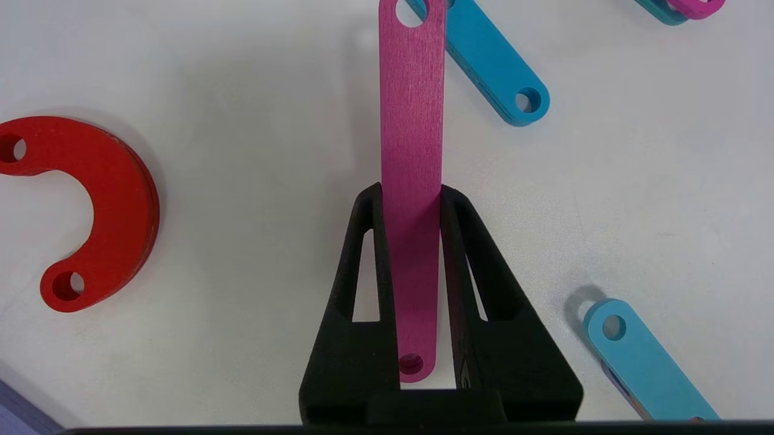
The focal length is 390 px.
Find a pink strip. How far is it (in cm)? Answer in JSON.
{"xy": [409, 46], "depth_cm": 10.7}
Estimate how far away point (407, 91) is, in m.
0.110
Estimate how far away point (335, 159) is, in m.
0.148
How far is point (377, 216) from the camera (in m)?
0.112
